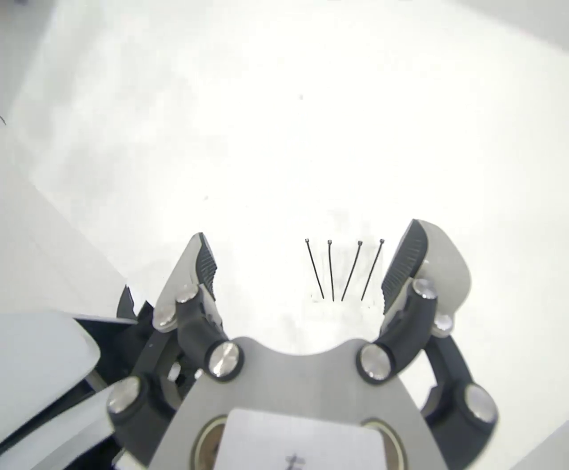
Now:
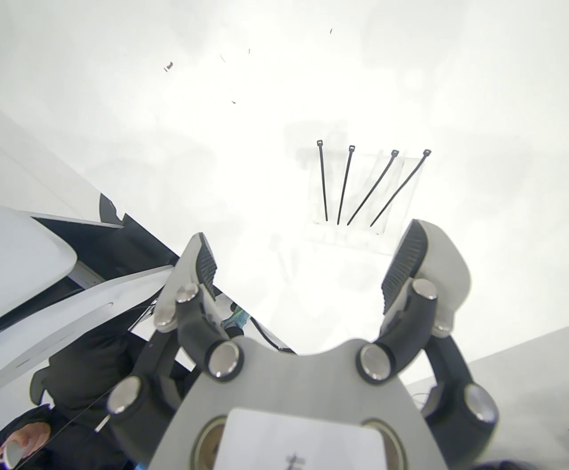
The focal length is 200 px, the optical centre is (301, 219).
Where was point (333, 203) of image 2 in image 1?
[326, 283]
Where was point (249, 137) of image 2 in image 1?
[257, 238]
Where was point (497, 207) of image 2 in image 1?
hidden
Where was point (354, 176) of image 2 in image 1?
[339, 259]
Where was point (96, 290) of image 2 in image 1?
[104, 393]
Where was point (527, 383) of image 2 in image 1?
out of view
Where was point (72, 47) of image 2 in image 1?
[143, 192]
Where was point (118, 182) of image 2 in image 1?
[153, 280]
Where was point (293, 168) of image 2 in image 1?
[291, 258]
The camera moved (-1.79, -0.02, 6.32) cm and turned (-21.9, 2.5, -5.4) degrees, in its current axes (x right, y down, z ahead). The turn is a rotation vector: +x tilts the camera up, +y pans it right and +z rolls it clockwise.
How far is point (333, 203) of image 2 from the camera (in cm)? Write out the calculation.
Same point in image 1: (326, 283)
Lens distortion: small
Without the rotation = (326, 283) rotated by (21.9, -2.5, 5.4) degrees = (314, 206)
Parallax in x = 314 − 333 = -19 px
Pixels from centre = 314 − 301 = 13 px
Depth = (focal length × move right − pixels from centre × move ahead) ÷ parallax = (200 × (-1.79) − 13 × 6.32) ÷ (-19) = (-358 − 82.16) ÷ (-19) = -440.16 ÷ (-19) = 23.2 cm
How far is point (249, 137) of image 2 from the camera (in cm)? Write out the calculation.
Same point in image 1: (257, 238)
Lens distortion: small
Without the rotation = (257, 238) rotated by (21.9, -2.5, 5.4) degrees = (248, 155)
Parallax in y = 155 − 137 = 18 px
Pixels from centre = 155 − 219 = -64 px
Depth = (focal length × move down − pixels from centre × move ahead) ÷ parallax = (200 × (-0.02) − (-64) × 6.32) ÷ 18 = (-4 − (-404.48)) ÷ 18 = 400.48 ÷ 18 = 22.2 cm
